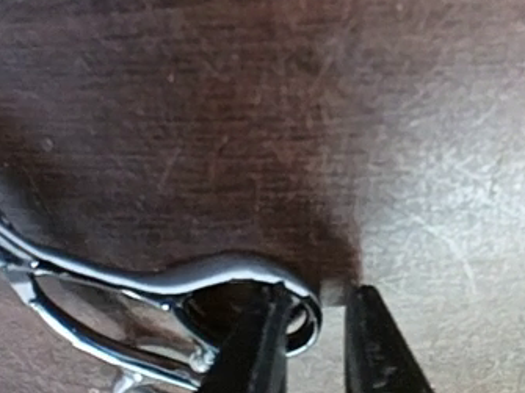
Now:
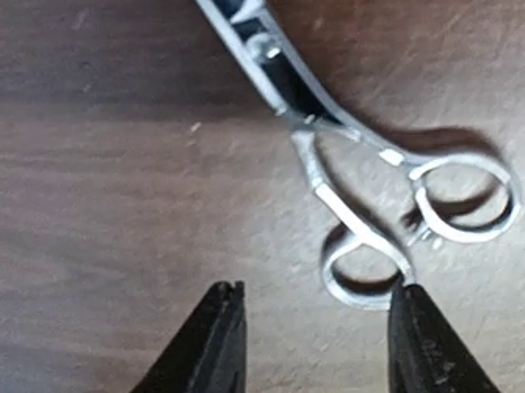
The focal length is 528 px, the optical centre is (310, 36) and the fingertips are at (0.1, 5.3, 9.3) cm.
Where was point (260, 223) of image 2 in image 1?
[37, 347]
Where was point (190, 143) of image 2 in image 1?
out of view
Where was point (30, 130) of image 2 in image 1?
out of view
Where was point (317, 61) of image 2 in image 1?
[50, 190]
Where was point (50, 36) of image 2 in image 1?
out of view
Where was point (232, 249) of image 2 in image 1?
[19, 368]
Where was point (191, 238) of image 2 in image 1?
out of view
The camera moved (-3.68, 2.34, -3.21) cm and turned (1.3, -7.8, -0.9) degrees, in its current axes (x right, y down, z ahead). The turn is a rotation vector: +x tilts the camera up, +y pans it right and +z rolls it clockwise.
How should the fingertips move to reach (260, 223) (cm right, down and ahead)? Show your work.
Match in image 1: (37, 347)
Lens distortion: too large to triangulate
Estimated depth ~ 13.5 cm
Right of the camera ~ -1.3 cm
Down from the camera ~ 5.0 cm
Offset = (right, down, depth) - fingertips = (-1.3, 5.0, 13.5) - (0.1, 5.3, 9.3) = (-1.4, -0.3, 4.2) cm
Would closing now pinch that exact spot? no
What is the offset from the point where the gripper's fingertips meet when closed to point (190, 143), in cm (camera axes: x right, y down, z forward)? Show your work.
Match in image 1: out of view, so can't triangulate
Estimated depth ~ 13.0 cm
Right of the camera ~ -3.1 cm
Down from the camera ~ 2.7 cm
Offset = (right, down, depth) - fingertips = (-3.1, 2.7, 13.0) - (0.1, 5.3, 9.3) = (-3.2, -2.6, 3.7) cm
Would closing now pinch that exact spot? no
